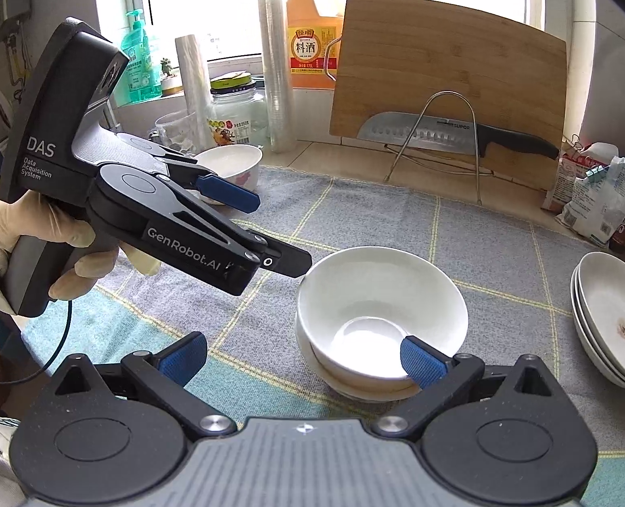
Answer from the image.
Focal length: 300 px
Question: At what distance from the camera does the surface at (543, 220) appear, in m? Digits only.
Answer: 0.355

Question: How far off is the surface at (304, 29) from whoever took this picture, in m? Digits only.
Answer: 0.413

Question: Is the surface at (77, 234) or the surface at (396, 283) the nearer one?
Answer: surface at (77, 234)

